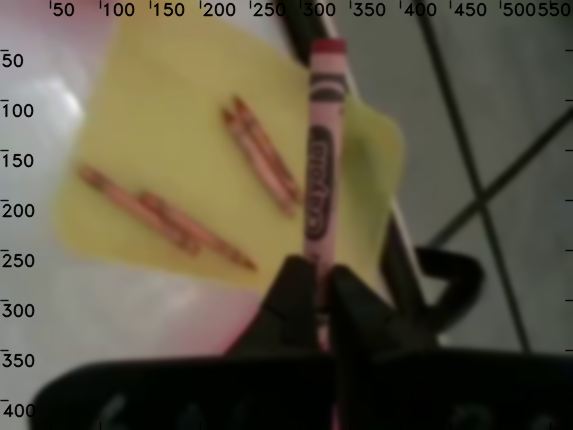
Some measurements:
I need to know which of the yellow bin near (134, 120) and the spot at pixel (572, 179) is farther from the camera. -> spot at pixel (572, 179)
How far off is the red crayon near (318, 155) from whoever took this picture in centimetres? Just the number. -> 9.4
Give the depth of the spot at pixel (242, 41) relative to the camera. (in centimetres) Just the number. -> 24.8
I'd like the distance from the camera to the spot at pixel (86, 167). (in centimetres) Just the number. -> 19.7
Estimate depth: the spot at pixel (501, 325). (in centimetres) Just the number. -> 162.5
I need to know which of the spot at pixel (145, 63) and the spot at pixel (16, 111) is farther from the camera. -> spot at pixel (145, 63)
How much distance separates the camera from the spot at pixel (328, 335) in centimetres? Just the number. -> 8.8
